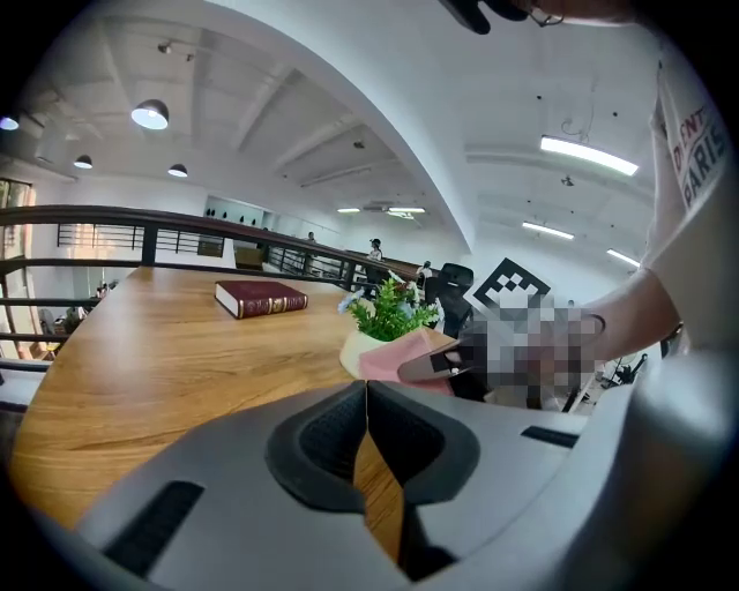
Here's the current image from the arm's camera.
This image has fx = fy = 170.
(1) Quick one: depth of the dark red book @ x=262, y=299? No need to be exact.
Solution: 38 centimetres.
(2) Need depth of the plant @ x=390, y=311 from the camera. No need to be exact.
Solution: 27 centimetres.
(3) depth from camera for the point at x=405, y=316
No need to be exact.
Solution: 27 centimetres.
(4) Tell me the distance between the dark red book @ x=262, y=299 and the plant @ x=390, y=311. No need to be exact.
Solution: 30 centimetres.
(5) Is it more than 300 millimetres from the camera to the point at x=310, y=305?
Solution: Yes.
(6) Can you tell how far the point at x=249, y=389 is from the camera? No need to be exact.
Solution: 18 centimetres.
